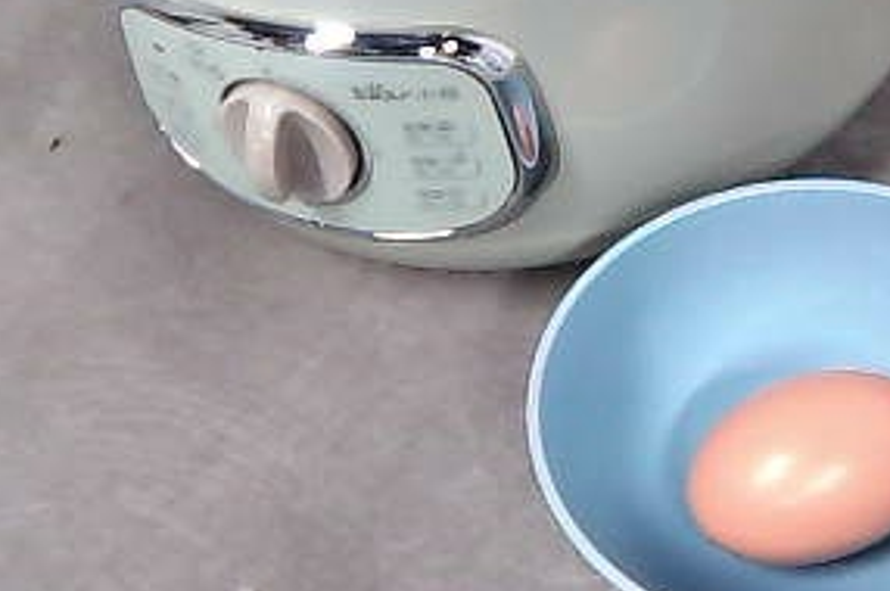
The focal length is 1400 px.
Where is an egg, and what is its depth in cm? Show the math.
Location: (823, 465)
Edge pixels: (775, 386), (858, 550)
Apparent size = sqrt((858 - 775)^2 + (550 - 386)^2) = 184 px
Real size: about 4.2 cm
Distance = focal length * real size / apparent size = 1400 * 4.2 / 184 = 32.0 cm
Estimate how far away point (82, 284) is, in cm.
46.6
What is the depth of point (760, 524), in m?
0.332
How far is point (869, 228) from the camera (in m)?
0.339
